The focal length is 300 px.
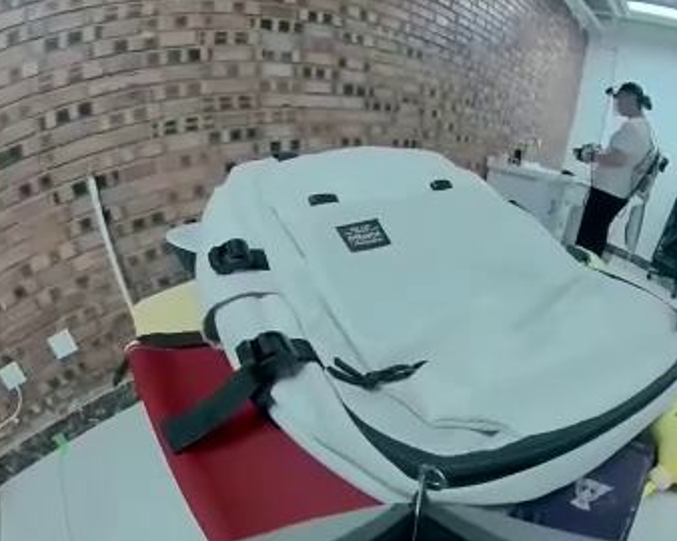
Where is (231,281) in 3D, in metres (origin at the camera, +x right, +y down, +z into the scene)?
(-0.088, 0.007, 0.256)

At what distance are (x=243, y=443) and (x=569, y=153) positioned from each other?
156.65 inches

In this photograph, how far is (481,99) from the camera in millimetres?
1905

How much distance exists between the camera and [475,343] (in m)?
0.19

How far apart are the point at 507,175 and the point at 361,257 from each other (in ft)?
7.65

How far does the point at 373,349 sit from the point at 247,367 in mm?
84

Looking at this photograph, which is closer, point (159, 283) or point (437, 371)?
point (437, 371)

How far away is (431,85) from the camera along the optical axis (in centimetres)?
164.4

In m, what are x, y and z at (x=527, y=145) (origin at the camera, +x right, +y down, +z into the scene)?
(1.612, -1.232, 2.434)

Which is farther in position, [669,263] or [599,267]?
[669,263]

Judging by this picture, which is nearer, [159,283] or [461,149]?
[159,283]

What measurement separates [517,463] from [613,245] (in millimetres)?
3823

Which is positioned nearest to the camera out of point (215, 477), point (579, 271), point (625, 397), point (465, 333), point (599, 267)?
point (625, 397)

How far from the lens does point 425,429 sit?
0.446ft

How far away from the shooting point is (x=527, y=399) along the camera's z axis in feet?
0.44

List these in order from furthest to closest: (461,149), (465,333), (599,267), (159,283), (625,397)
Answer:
(461,149) > (159,283) > (599,267) > (465,333) > (625,397)

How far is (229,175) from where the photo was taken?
0.37 m

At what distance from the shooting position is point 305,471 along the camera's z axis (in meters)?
0.15

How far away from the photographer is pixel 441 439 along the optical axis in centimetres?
12.7

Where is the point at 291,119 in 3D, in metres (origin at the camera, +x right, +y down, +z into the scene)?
(-0.209, -0.634, 1.306)

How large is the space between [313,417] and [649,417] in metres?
0.21

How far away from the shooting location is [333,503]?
134 mm

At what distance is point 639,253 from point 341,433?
3921 mm
